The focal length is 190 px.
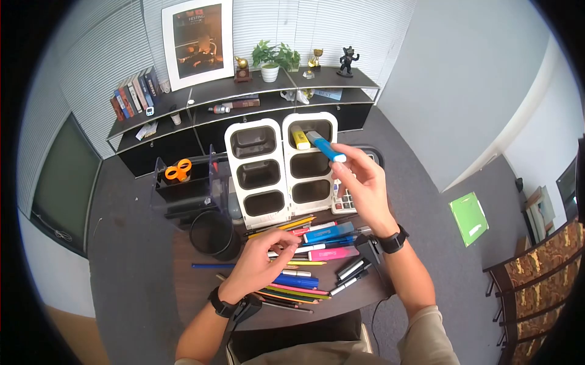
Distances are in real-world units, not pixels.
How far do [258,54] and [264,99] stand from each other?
1.131 ft

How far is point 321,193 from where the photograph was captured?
42.6 centimetres

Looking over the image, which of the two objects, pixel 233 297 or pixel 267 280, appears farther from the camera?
pixel 267 280

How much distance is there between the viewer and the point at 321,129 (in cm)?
43.0

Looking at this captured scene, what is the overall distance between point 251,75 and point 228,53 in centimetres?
24.8

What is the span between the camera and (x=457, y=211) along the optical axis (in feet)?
4.46

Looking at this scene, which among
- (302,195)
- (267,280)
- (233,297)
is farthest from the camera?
(302,195)

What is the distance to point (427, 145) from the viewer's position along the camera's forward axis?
1538 mm

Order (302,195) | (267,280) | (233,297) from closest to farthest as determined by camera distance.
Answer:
(233,297) < (267,280) < (302,195)

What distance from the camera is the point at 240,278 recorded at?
10.52 inches

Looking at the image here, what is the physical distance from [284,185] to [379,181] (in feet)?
0.63

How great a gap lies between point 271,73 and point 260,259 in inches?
47.69

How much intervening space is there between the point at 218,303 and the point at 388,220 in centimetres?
32.5

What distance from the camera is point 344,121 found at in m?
1.50

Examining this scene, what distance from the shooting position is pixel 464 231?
4.140 feet

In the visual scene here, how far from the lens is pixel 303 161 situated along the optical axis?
0.40m

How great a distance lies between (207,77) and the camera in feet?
3.44

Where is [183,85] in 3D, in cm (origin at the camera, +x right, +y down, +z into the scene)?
(-86.8, -68.3, 101.0)

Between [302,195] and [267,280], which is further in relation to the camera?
[302,195]

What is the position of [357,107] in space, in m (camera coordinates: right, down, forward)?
(0.451, -0.623, 1.475)

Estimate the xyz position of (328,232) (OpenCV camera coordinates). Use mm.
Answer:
(54, 119, 416)

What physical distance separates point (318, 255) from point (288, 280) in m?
0.09
